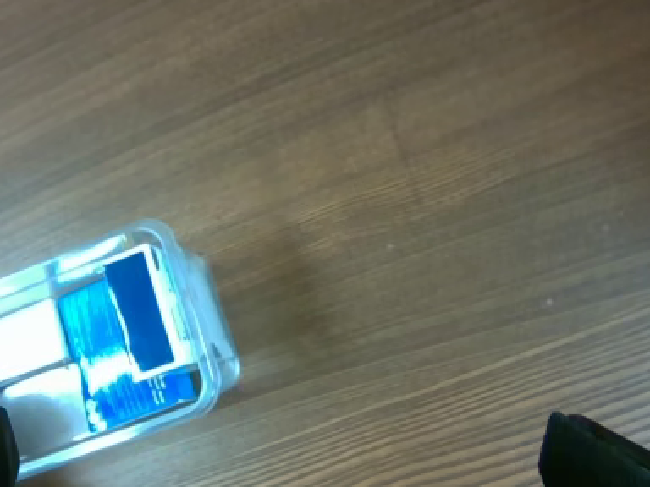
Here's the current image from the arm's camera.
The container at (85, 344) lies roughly 36.7 centimetres from the fingertips.
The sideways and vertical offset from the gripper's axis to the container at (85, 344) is 16.2 centimetres left and 18.1 centimetres down.
